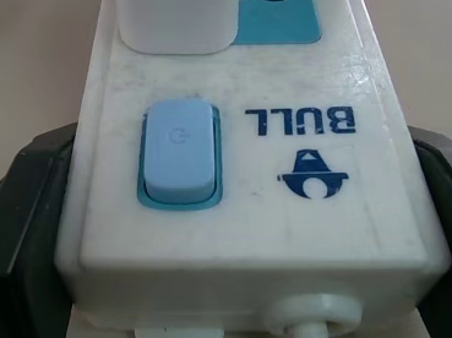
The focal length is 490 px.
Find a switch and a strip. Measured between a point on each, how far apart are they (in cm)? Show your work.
Switch: pixel (181, 154), depth ≈ 7.4 cm
Strip: pixel (320, 211), depth ≈ 7.1 cm
Gap across the image ≈ 2.2 cm
Depth gap = 7.4 - 7.1 = 0.3 cm
Distance = sqrt(gap across the image^2 + depth gap^2) = sqrt(2.2^2 + 0.3^2) = 2.2 cm
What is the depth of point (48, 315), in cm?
6.7
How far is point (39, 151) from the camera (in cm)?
8.1
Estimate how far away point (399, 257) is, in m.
0.066
